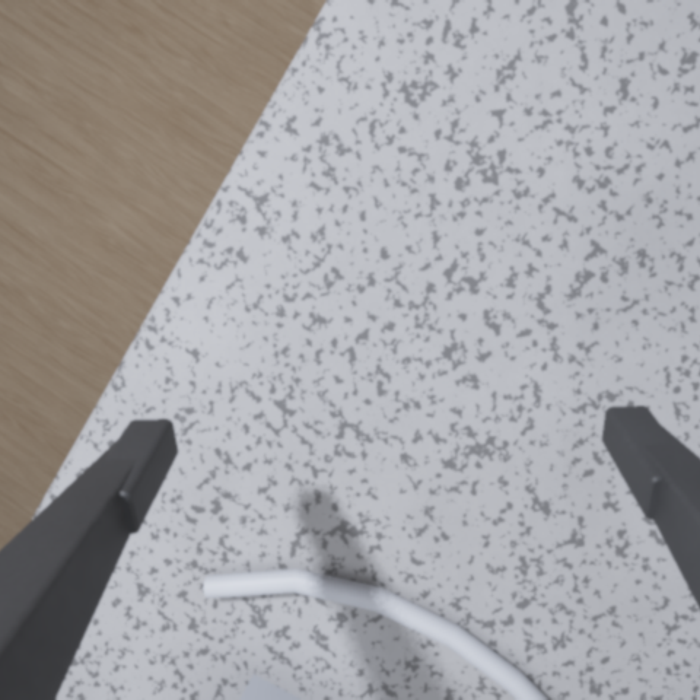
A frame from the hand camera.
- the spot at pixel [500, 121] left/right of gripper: Right
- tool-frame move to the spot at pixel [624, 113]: Right by 6.0 centimetres, up by 5.9 centimetres, forward by 5.4 centimetres
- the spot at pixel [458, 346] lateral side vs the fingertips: Right
